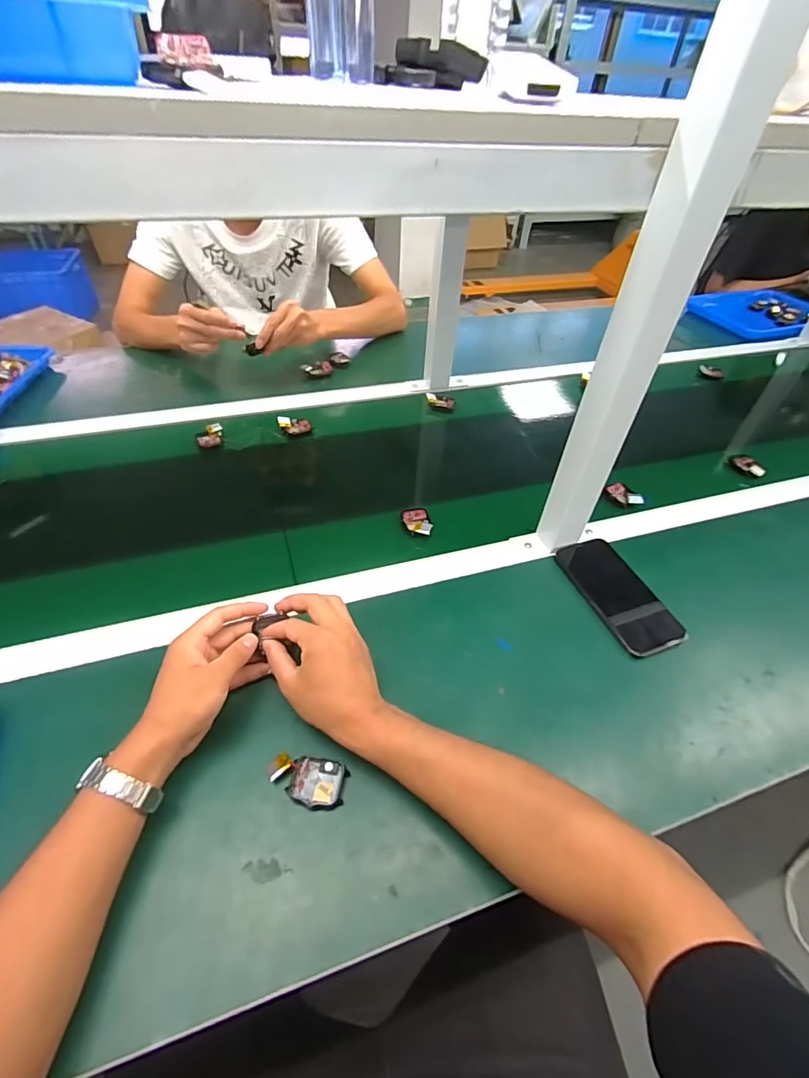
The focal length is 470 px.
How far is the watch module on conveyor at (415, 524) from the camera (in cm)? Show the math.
Opposite edges: (401, 523), (432, 523)
True size across the view ~ 4.1 cm
Size in the image = 432 - 401 = 31 px
Distance = focal length * true size / size in the image = 470 * 4.1 / 31 = 62.2 cm
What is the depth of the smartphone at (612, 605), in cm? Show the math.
Opposite edges: (570, 545), (663, 651)
True size across the view ~ 16.9 cm
Size in the image = sqrt((663 - 570)**2 + (651 - 545)**2) = 141 px
Distance = focal length * true size / size in the image = 470 * 16.9 / 141 = 56.3 cm
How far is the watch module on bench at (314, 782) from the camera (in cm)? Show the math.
Opposite edges: (269, 776), (347, 776)
True size across the view ~ 6.7 cm
Size in the image = 347 - 269 = 78 px
Distance = focal length * true size / size in the image = 470 * 6.7 / 78 = 40.4 cm
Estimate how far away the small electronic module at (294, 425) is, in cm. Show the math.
Opposite edges: (278, 426), (312, 429)
True size across the view ~ 5.7 cm
Size in the image = sqrt((312 - 278)**2 + (429 - 426)**2) = 34 px
Distance = focal length * true size / size in the image = 470 * 5.7 / 34 = 78.8 cm
